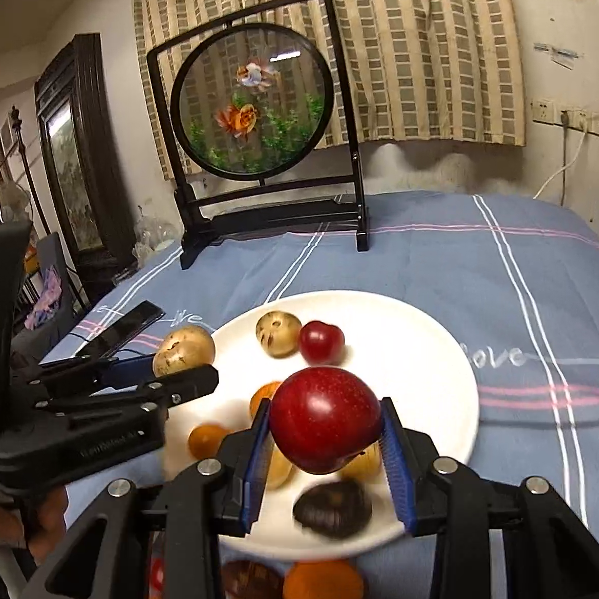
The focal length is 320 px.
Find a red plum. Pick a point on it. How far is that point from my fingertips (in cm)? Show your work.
Where the fingertips would meet: at (331, 413), depth ≈ 12.9 cm
Red plum: at (324, 419), depth ≈ 9.2 cm
Ahead = object depth - fingertip depth = 9.2 - 12.9 = -3.7 cm
Right of the fingertips ≈ -0.2 cm
Down from the fingertips ≈ -0.9 cm
Total distance = √(ahead² + right² + down²) = √((-3.7)² + (-0.2)² + (-0.9)²) = 3.8 cm
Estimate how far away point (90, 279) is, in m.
1.49
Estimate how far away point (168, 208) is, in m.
1.34
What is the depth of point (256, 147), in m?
0.47
